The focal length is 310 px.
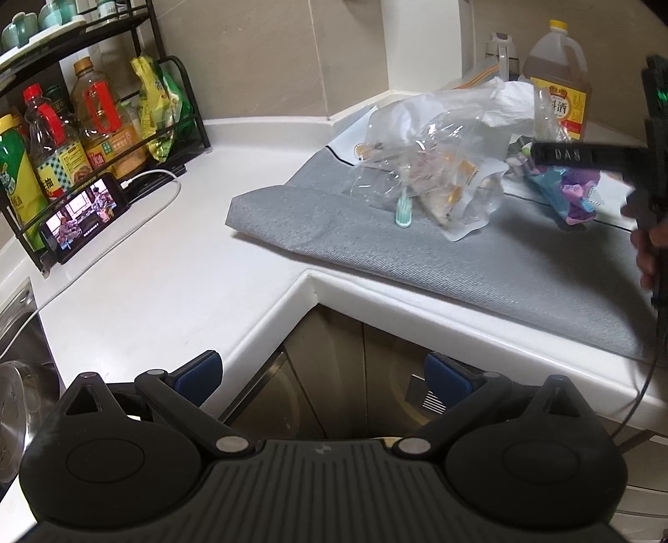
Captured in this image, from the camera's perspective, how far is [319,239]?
0.861 ft

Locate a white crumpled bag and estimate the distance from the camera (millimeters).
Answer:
[514,105], 236 millimeters

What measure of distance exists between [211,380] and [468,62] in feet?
2.151

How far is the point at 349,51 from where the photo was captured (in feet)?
1.275

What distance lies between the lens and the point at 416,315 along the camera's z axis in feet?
0.738

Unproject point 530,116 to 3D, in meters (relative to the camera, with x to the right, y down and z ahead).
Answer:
(0.208, -0.166, 0.232)

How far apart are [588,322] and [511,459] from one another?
19.4 cm

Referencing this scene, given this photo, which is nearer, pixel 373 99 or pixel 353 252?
pixel 353 252

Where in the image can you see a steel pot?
[21,397]

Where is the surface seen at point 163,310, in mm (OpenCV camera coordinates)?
(-153, 29, 263)

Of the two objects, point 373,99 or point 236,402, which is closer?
point 236,402

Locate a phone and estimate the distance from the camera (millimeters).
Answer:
(84, 217), 385 millimeters

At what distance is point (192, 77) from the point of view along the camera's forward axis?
18.65 inches

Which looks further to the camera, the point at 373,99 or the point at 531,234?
the point at 373,99

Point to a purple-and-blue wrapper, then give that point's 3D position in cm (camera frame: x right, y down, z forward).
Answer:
(572, 196), at (25.2, -8.4, 23.4)

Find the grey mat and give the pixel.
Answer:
(459, 267)

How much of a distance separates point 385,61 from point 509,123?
35.0cm

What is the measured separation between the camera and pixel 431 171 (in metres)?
0.278

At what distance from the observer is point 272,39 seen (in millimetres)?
353

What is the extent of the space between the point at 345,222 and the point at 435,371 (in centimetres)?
17.7

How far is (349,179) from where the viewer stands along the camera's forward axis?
0.367m

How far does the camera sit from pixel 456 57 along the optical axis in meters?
0.413

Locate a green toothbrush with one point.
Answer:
[403, 209]
